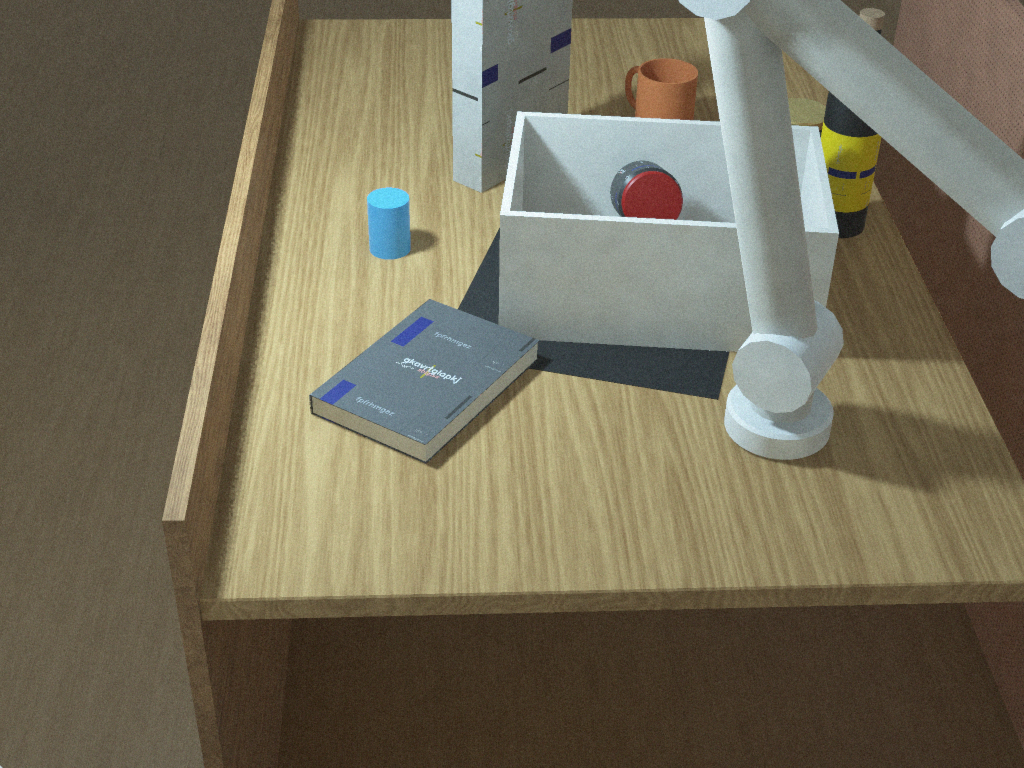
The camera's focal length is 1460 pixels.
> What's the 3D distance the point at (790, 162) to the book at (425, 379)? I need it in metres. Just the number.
0.47
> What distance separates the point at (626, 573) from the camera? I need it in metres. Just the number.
1.44
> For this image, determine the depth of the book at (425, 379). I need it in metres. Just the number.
1.64
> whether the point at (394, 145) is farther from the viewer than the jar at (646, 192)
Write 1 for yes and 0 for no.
1
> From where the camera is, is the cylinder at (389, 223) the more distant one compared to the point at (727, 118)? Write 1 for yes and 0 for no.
1
